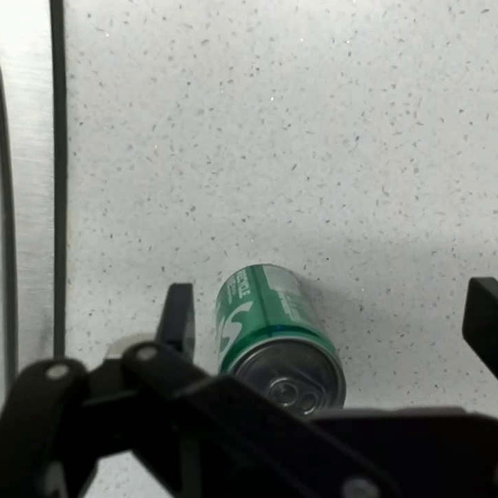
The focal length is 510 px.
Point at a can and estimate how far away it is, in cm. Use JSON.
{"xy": [265, 305], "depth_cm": 23.9}
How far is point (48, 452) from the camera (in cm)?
8.6
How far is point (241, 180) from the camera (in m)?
0.300
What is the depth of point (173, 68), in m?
0.281
